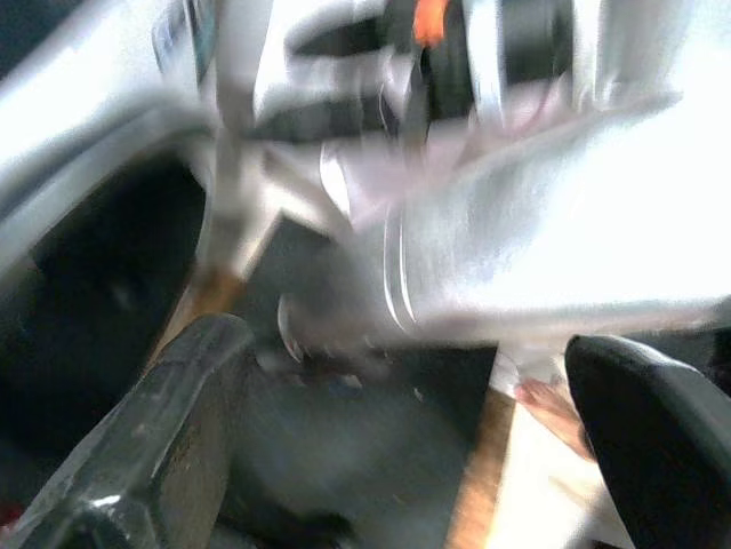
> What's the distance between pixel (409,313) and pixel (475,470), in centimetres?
Just about 59.9 cm.
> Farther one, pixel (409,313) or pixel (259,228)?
The more distant is pixel (259,228).
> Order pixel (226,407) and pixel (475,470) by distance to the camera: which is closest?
The closer one is pixel (226,407).
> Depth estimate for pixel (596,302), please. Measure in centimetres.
I'd say 16.9 cm.
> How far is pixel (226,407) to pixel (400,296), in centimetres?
approx 15.9 cm
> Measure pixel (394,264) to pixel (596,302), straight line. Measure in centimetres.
approx 9.8 cm
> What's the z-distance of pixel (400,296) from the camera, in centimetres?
Looks like 23.6 cm.
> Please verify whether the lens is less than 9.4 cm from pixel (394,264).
no
